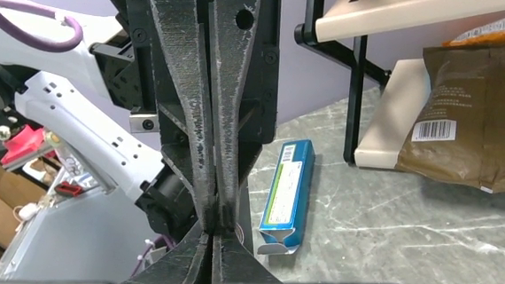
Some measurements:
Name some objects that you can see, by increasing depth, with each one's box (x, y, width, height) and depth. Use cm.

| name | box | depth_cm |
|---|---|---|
| brown plastic bag | [396, 46, 109, 147] | 41.8 |
| blue cardboard box | [258, 139, 57, 116] | 46.4 |
| orange bag | [443, 19, 62, 27] | 53.3 |
| pink object | [1, 125, 43, 40] | 126.9 |

